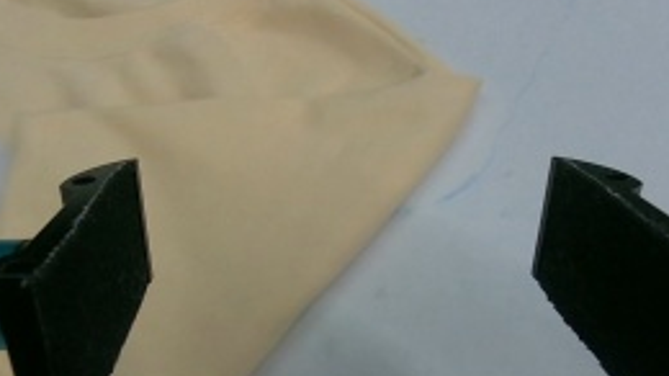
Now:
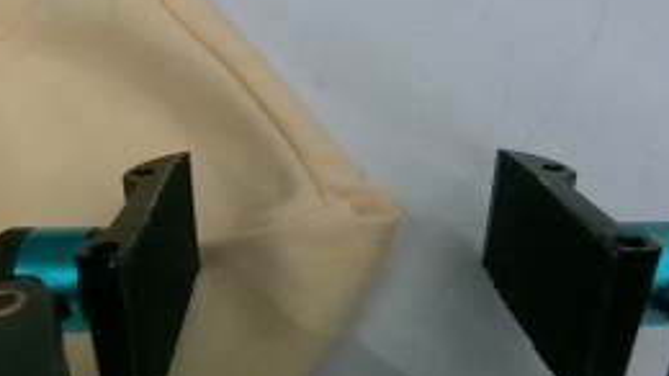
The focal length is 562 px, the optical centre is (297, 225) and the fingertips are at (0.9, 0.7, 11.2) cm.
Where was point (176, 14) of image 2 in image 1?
[349, 4]
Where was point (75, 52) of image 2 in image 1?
[288, 25]
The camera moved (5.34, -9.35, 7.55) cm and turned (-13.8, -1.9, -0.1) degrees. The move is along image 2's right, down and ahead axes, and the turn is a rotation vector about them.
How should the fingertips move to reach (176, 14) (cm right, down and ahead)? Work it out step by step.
Same point in image 1: (349, 4)
Lens distortion: small
Without the rotation = (349, 4) rotated by (13.8, 1.9, 0.1) degrees = (377, -174)
Shift in x = 377 - 176 = 201 px
Pixels from centre = 377 - 297 = 80 px
Depth = (focal length * move right - pixels from centre * move ahead) / shift = (562 * 5.34 - 80 * 7.55) / 201 = (3001.08 - 604) / 201 = 2397.08 / 201 = 11.9 cm
Right of the camera = (x - centre x) * depth / focal length = (176 - 297) * 11.9 / 562 = -2.6 cm
Down from the camera = (y - centre y) * depth / focal length = (14 - 225) * 11.9 / 562 = -4.5 cm
From the fingertips = (right, down, depth) - fingertips = (-2.6, -4.5, 11.9) - (0.9, 0.7, 11.2) = (-3.5, -5.2, 0.7) cm
Would the fingertips close on that exact spot? no
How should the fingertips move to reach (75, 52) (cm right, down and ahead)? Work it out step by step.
Same point in image 1: (288, 25)
Lens distortion: small
Without the rotation = (288, 25) rotated by (13.8, 1.9, 0.1) degrees = (307, -145)
Shift in x = 307 - 75 = 232 px
Pixels from centre = 307 - 297 = 10 px
Depth = (focal length * move right - pixels from centre * move ahead) / shift = (562 * 5.34 - 10 * 7.55) / 232 = (3001.08 - 75.5) / 232 = 2925.58 / 232 = 12.6 cm
Right of the camera = (x - centre x) * depth / focal length = (75 - 297) * 12.6 / 562 = -5.0 cm
Down from the camera = (y - centre y) * depth / focal length = (52 - 225) * 12.6 / 562 = -3.9 cm
From the fingertips = (right, down, depth) - fingertips = (-5.0, -3.9, 12.6) - (0.9, 0.7, 11.2) = (-5.9, -4.6, 1.4) cm
Would the fingertips close on that exact spot? no
